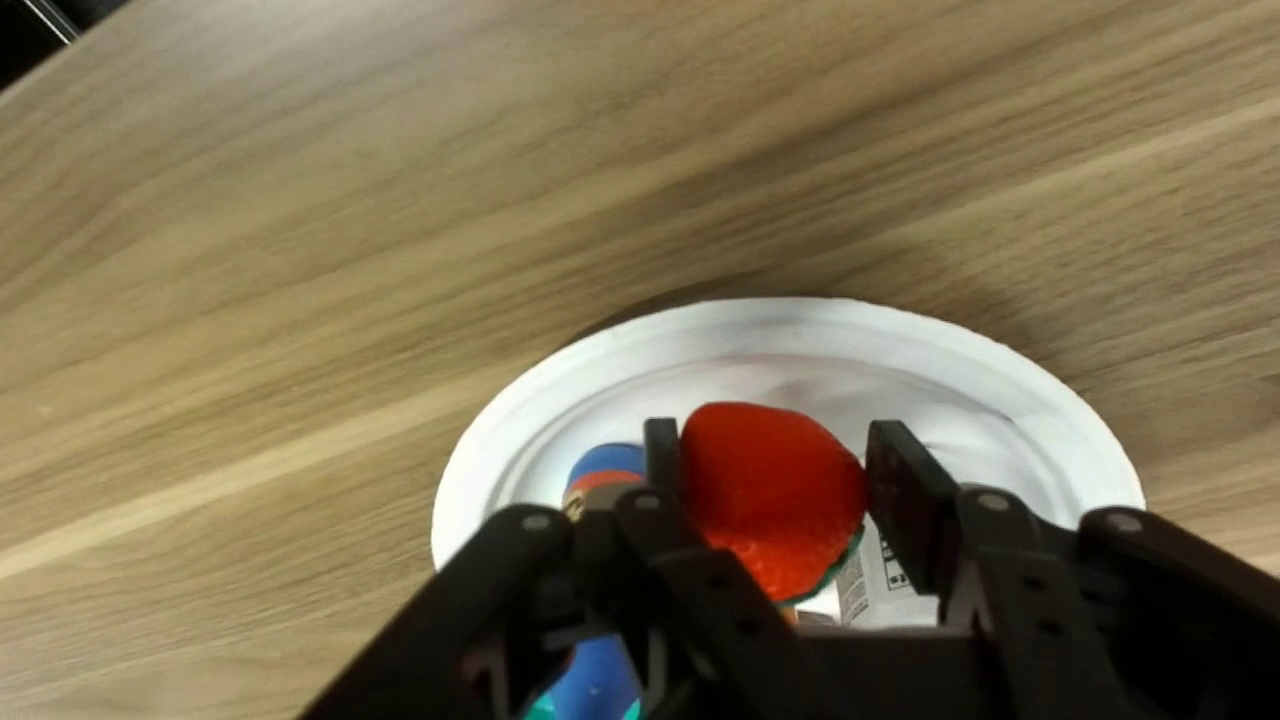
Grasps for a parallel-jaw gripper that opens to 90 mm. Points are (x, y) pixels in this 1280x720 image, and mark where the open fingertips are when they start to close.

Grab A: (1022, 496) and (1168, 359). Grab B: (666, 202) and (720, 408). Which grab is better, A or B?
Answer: B

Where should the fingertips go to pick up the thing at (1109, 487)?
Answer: [[632, 230], [712, 421]]

